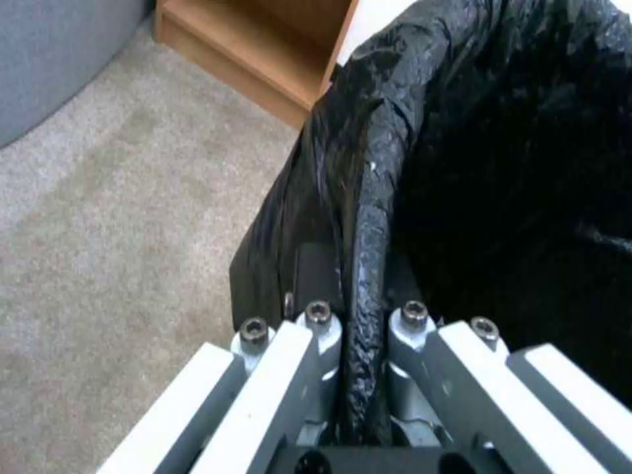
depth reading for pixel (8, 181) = 426 millimetres
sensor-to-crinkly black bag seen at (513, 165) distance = 193 millimetres
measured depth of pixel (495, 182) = 200 millimetres
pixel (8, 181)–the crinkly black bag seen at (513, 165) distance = 580 millimetres
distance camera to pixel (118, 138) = 545 millimetres
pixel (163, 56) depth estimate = 725 millimetres
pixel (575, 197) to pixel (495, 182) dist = 45 millimetres
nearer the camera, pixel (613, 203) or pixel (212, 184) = pixel (613, 203)
